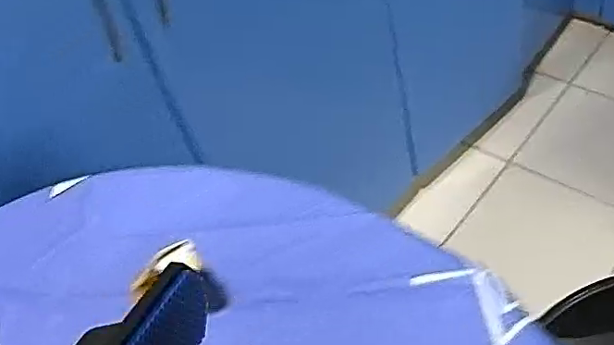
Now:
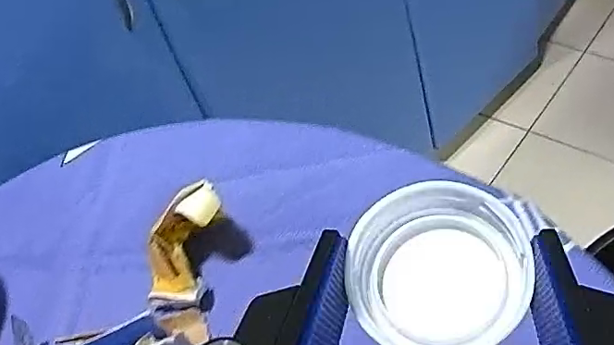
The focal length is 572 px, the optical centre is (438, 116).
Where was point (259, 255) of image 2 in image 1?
[232, 310]
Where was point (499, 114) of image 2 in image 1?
[481, 143]
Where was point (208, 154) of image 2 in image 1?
[186, 205]
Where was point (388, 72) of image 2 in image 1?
[372, 103]
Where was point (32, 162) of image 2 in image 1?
[19, 185]
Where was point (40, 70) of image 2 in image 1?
[29, 98]
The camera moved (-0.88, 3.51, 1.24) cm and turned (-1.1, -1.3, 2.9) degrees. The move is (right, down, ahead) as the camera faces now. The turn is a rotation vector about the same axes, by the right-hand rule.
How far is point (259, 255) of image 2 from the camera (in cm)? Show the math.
Match in image 1: (232, 310)
Lens distortion: too large to triangulate
Depth: about 28.2 cm
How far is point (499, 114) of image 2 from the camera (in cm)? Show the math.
Match in image 1: (481, 143)
Lens distortion: small
Corrected for the turn = (481, 143) rotated by (1.1, 1.3, -2.9) degrees = (495, 130)
Parallax in y = 130 - 114 = 16 px
Pixels from centre = 130 - 116 = 14 px
Depth = (focal length * move down - pixels from centre * move ahead) / parallax = (572 * 3.51 - 14 * 1.24) / 16 = (2007.72 - 17.36) / 16 = 1990.36 / 16 = 124.4 cm
